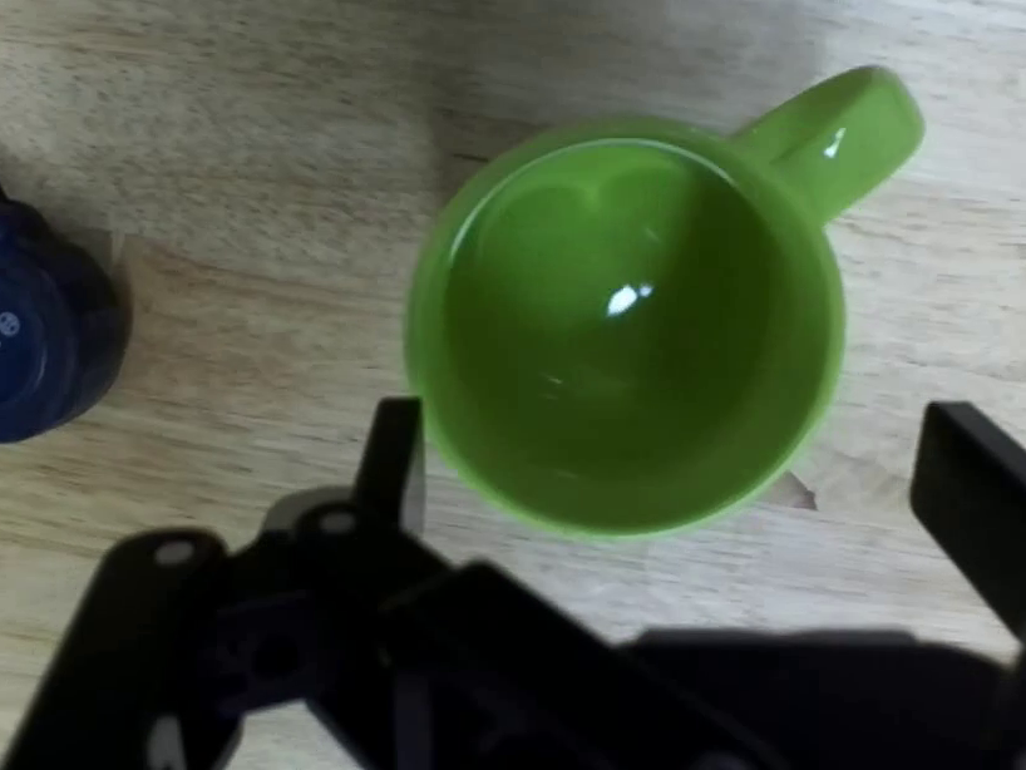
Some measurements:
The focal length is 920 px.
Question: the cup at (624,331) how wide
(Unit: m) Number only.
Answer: 0.085

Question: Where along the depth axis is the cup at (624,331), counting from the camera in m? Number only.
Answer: 0.251

